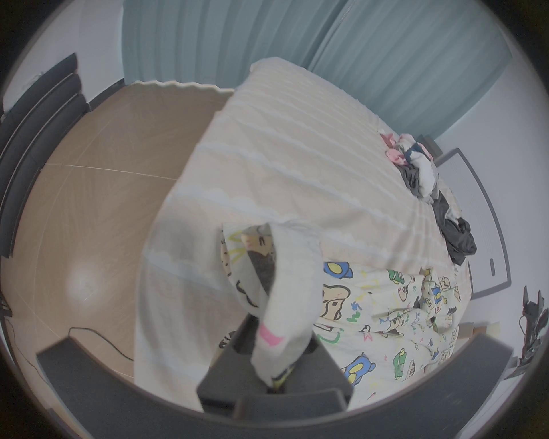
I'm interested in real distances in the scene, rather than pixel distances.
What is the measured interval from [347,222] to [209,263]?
0.601ft

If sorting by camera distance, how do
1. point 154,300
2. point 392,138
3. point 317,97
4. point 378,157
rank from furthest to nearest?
point 392,138 > point 317,97 > point 378,157 > point 154,300

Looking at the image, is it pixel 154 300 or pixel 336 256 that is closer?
pixel 154 300

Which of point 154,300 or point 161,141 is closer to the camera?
point 154,300

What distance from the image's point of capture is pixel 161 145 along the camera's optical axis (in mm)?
609

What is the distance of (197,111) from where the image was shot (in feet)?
2.620

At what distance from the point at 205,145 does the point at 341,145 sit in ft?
0.937

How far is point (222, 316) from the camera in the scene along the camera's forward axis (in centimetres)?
10.4

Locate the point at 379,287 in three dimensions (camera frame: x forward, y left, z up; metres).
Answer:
(0.132, -0.115, -0.074)

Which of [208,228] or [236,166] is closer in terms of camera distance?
[208,228]

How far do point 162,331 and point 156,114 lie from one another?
118.2cm

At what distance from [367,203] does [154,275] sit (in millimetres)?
317

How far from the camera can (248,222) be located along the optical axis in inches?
5.82

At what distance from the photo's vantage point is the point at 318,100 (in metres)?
0.405

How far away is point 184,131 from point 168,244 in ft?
2.908

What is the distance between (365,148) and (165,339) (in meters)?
0.539

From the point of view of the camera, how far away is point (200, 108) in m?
0.821

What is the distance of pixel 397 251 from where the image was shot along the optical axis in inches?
8.67

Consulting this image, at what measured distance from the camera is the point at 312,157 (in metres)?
0.236

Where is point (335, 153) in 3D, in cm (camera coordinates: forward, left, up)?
(27.1, -12.2, 13.1)

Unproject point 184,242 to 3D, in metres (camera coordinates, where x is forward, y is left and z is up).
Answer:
(0.121, 0.081, -0.021)

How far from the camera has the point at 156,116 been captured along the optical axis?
2.194 feet

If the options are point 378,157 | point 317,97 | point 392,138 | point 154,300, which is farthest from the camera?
point 392,138
